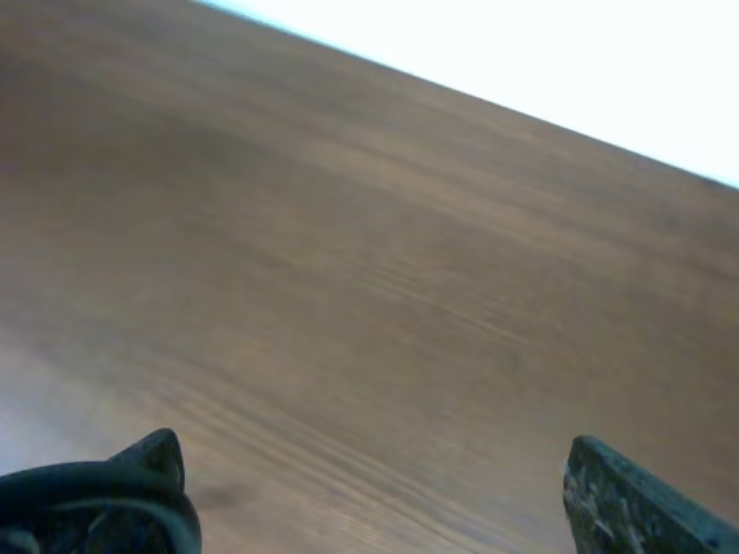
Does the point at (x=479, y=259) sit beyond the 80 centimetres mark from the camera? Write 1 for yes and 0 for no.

0

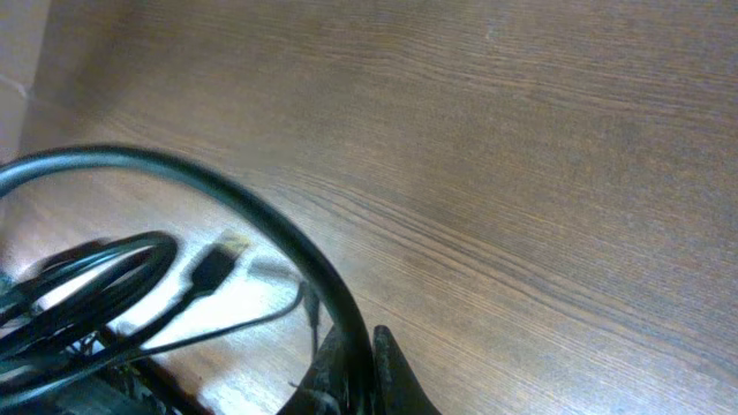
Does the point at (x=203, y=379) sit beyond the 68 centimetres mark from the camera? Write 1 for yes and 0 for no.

0

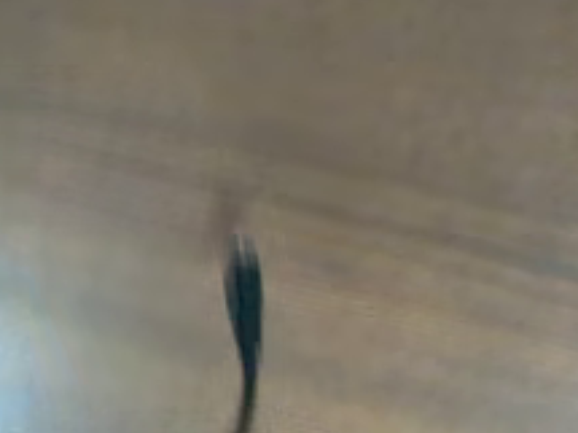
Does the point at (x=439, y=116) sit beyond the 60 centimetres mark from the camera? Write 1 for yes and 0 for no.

0

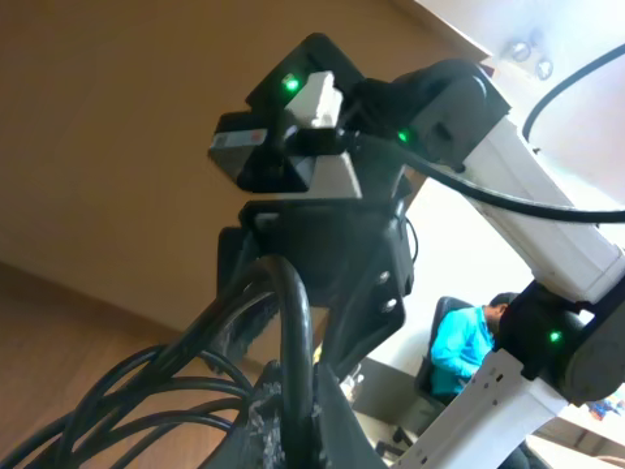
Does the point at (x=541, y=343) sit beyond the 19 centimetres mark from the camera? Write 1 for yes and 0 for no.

1

